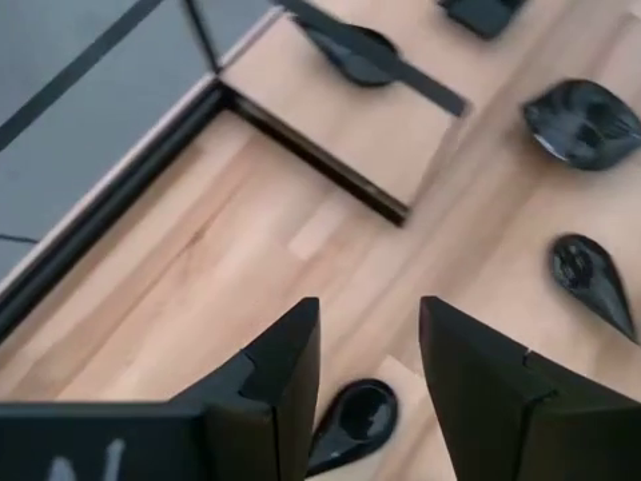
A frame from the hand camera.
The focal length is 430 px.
the spot at pixel (283, 79)/the teardrop plate at pixel (357, 421) farther from lens:
The spot at pixel (283, 79)
distance between the teardrop plate at pixel (357, 421) and the spot at pixel (349, 201):
17.9 cm
viewer distance to the spot at pixel (468, 346):
7.6 cm
the spot at pixel (349, 201) depth:
37.8 cm
nearest to cam (the spot at pixel (568, 55)|the spot at pixel (19, 23)):
The spot at pixel (568, 55)
d(the spot at pixel (568, 55), the spot at pixel (283, 79)):
28.0 cm
3D dist the spot at pixel (59, 287) to the spot at pixel (19, 23):
160.7 cm
Euclidean distance the spot at pixel (602, 346) to the spot at pixel (468, 346):
32.9 cm
